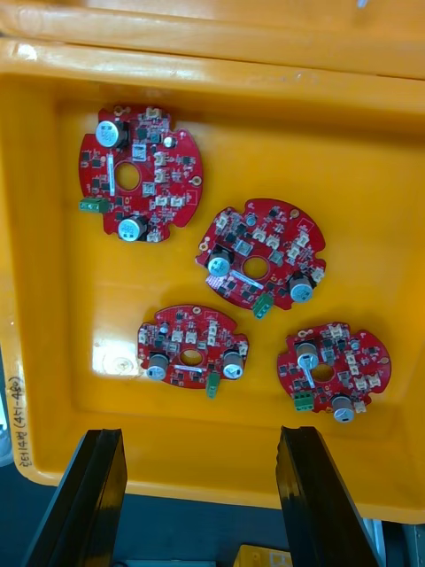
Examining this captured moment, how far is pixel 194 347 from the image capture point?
288 mm

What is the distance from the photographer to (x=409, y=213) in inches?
9.92

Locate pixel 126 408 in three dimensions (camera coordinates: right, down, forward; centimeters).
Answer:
(-7.4, 12.7, 33.0)

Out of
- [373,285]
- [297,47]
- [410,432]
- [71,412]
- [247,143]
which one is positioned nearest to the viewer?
[297,47]

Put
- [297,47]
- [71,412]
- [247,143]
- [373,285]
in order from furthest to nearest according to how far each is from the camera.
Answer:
[71,412]
[373,285]
[247,143]
[297,47]

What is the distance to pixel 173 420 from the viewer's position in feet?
1.086

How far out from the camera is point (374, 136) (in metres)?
0.235

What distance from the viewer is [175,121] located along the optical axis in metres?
0.237

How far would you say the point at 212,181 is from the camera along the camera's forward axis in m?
0.250

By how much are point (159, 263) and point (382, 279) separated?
174 mm

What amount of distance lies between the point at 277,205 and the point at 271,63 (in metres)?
0.092

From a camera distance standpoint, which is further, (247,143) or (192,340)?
(192,340)

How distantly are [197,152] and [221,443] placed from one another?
250mm

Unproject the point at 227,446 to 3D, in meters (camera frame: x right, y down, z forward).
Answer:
(0.021, 0.154, 0.313)

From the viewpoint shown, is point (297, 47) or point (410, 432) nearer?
point (297, 47)

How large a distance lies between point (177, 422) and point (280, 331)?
0.134 m

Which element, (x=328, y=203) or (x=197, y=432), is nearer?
(x=328, y=203)

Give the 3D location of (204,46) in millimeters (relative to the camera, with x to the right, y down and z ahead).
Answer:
(0, -111, 167)

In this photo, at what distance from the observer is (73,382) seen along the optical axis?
32.4 centimetres

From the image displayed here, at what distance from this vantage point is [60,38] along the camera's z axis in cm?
16.9

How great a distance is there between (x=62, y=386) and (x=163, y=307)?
122mm

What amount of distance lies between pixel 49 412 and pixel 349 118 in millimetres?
319

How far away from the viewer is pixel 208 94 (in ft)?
0.596
